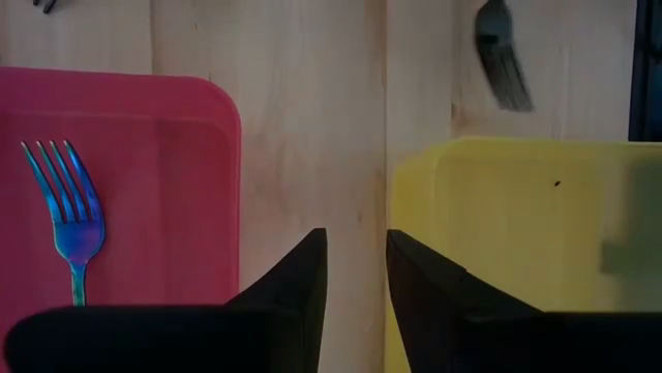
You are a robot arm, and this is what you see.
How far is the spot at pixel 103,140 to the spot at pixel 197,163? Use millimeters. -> Approximately 51 mm
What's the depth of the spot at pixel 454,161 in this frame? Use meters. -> Approximately 0.232 m
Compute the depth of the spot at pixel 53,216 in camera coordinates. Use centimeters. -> Approximately 18.2 cm
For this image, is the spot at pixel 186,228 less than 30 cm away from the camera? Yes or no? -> Yes
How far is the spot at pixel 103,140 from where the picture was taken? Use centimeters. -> Approximately 18.7 cm
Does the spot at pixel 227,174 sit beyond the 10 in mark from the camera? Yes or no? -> No
